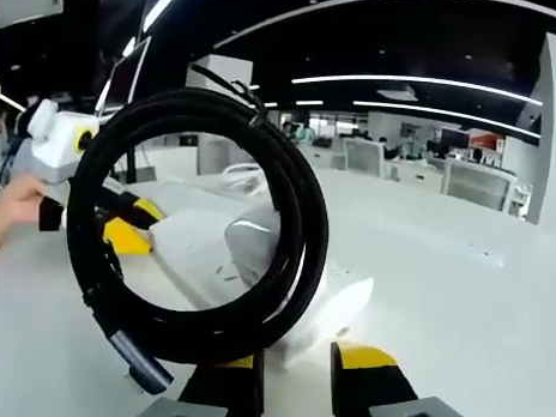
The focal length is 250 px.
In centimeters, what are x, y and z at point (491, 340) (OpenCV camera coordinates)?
(15.9, 9.5, 11.9)

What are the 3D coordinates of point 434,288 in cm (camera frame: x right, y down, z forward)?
(14.5, 7.2, 19.5)

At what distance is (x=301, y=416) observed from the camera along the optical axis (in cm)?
8.8

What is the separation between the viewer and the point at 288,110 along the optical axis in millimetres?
5102

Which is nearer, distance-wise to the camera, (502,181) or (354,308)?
(354,308)

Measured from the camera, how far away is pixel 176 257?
8.14 inches

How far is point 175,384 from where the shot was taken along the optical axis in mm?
102

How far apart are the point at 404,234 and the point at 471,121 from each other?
198.79 inches

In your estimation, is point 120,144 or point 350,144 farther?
point 350,144

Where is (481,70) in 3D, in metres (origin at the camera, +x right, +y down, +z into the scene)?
(2.950, -2.227, 2.482)

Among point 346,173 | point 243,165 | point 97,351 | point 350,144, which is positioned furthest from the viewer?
point 350,144

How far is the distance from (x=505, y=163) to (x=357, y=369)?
5127mm

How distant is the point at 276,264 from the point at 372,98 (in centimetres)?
529.0

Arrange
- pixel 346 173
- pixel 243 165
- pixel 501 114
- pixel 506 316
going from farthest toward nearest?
1. pixel 501 114
2. pixel 346 173
3. pixel 243 165
4. pixel 506 316

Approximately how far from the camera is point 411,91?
4.066 meters

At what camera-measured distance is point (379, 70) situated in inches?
153.26

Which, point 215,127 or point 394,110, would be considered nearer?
point 215,127

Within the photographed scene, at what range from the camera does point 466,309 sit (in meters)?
0.160

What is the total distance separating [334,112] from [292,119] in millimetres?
882

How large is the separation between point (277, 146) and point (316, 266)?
45mm

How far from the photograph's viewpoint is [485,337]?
0.408 feet

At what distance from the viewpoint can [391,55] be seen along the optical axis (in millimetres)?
3271

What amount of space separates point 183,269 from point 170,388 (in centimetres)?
10.6
